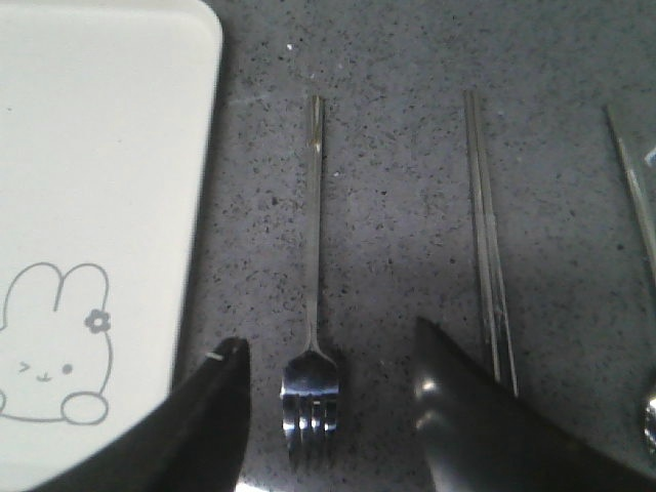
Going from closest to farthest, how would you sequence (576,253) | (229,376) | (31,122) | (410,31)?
(229,376)
(576,253)
(31,122)
(410,31)

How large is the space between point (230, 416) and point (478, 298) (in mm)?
179

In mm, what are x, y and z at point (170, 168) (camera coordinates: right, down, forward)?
(-80, -34, 262)

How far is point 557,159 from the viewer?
267 millimetres

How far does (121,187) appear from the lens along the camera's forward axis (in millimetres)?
259

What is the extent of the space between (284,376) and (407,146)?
0.440 feet

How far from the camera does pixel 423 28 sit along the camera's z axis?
0.30 m

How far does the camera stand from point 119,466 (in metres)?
0.07

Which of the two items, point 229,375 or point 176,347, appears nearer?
point 229,375

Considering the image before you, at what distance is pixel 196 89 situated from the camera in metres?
0.28

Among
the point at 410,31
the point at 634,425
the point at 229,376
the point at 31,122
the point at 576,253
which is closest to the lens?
the point at 229,376

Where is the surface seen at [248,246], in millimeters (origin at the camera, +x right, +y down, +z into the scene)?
(-38, 6, 251)

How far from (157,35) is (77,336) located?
171mm

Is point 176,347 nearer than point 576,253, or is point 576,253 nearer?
point 176,347

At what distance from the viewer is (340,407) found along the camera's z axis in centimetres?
22.6

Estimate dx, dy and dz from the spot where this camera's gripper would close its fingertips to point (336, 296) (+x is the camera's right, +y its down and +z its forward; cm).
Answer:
(0.3, -0.2, 12.6)

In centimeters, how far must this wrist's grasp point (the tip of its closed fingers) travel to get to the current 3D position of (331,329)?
12.1

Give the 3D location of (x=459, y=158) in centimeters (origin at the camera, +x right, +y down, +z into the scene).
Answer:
(7.1, -4.0, 26.7)

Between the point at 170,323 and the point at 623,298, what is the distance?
21.4 centimetres

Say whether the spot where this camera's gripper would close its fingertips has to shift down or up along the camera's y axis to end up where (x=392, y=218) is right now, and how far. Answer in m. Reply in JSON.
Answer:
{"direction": "up", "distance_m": 0.040}

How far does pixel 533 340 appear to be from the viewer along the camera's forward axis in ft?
0.78

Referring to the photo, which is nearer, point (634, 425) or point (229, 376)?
point (229, 376)

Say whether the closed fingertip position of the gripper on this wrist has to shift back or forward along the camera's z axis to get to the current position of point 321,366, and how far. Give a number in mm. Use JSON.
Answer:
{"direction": "forward", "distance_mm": 107}

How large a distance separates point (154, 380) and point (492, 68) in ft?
0.79

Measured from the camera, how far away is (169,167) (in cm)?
26.3

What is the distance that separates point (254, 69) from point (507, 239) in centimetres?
16.5

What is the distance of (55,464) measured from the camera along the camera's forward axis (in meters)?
0.22
